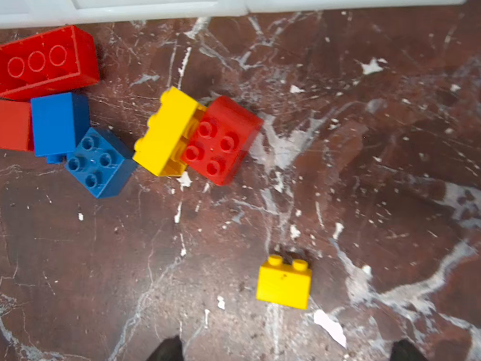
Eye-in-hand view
Poking the small yellow lego at <285, 282> so it drifts away from the blue lego at <101, 164>: left or right side, as the camera sees it?
=> left
Seen from the camera, does reaching the small yellow lego at <285, 282> from its right put the hand between the red lego at <44, 65> and the small yellow lego at <285, 282>?
=> no
To bring the red lego at <44, 65> within the gripper's grasp, should the gripper travel toward the camera image's left side?
=> yes
